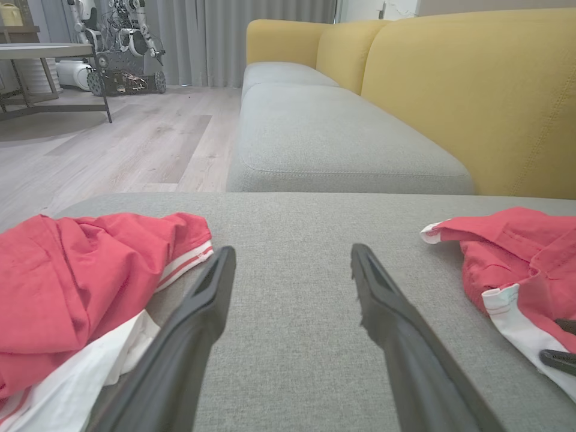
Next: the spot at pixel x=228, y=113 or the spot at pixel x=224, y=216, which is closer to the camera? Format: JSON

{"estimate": "spot at pixel x=224, y=216"}

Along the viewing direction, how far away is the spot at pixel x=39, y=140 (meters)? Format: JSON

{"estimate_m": 1.64}

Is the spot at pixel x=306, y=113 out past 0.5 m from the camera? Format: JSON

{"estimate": true}

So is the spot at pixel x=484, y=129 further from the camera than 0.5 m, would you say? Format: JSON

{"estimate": true}

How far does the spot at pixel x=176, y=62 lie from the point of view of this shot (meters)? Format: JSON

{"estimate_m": 3.32}

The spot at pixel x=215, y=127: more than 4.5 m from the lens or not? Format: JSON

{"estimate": false}

